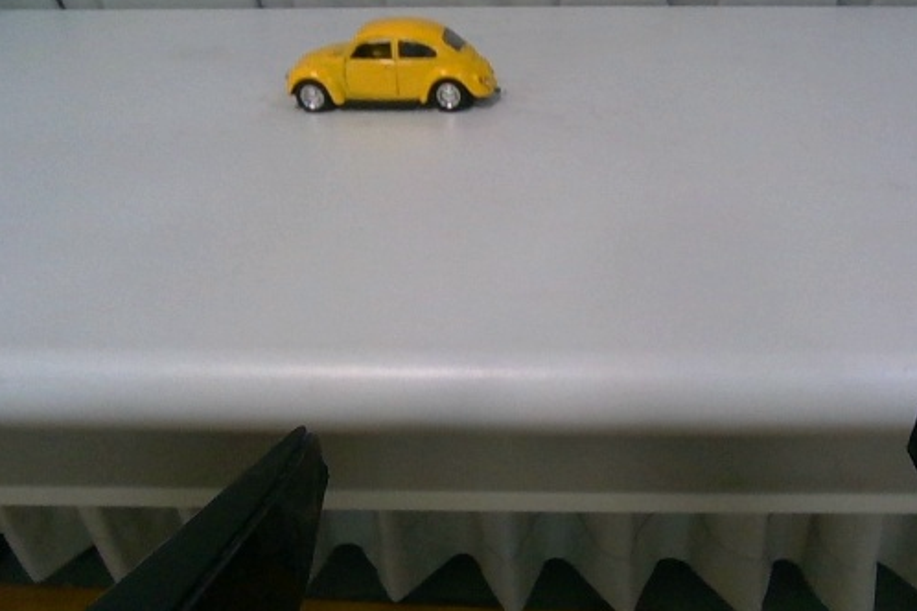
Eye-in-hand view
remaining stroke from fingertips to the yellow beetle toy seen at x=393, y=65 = 34.4 centimetres.
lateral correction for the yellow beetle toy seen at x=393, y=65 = Left.
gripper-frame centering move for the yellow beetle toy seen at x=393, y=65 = 8.6 centimetres left / 3.9 centimetres down.
